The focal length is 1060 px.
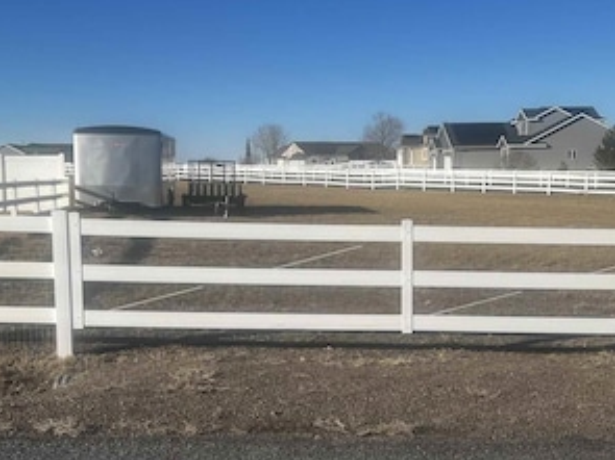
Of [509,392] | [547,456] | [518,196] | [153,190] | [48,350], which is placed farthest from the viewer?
[518,196]

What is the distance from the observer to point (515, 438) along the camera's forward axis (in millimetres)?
6400

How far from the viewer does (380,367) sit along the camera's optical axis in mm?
8399

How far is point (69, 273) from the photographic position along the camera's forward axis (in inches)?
344

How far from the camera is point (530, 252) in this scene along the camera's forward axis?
20141 mm

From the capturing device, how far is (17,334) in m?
9.73

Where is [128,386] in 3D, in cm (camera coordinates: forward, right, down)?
(771, -130, 114)

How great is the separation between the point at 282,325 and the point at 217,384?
1.01 m

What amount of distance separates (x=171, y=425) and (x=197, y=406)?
468 millimetres

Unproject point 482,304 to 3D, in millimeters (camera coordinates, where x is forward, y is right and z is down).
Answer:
(12534, 2073, 891)

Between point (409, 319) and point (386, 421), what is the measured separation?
215 centimetres

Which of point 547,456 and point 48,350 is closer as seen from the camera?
point 547,456

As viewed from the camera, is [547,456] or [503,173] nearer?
[547,456]

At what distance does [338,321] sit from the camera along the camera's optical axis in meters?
8.80

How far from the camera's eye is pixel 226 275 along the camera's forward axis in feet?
29.1

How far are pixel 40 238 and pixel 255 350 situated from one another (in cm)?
1390

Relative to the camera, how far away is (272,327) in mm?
8713

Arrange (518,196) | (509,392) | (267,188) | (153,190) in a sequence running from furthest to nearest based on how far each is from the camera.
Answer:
1. (267,188)
2. (518,196)
3. (153,190)
4. (509,392)

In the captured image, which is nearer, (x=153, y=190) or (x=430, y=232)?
(x=430, y=232)

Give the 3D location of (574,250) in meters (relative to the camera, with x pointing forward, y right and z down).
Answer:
(19.97, 5.02, 0.40)

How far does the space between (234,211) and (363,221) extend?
5948 mm

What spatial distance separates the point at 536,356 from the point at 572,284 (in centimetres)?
67

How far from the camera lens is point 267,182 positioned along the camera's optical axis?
77773 mm
